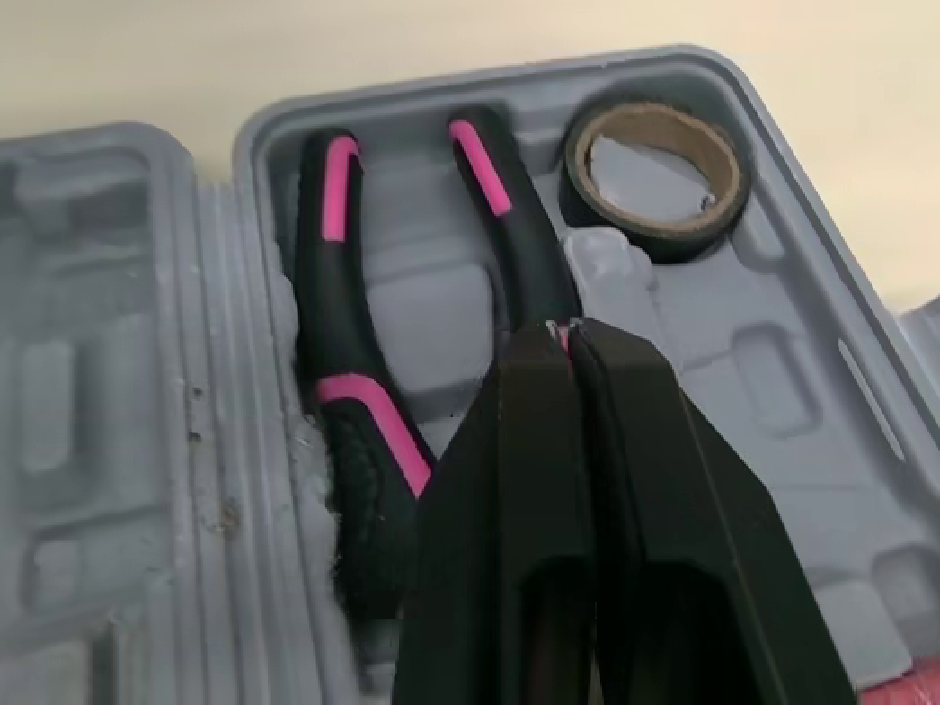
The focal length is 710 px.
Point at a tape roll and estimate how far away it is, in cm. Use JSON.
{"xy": [631, 121], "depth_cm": 16.7}
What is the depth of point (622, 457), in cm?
6.5
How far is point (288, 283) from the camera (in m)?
0.134
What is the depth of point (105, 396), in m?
0.131
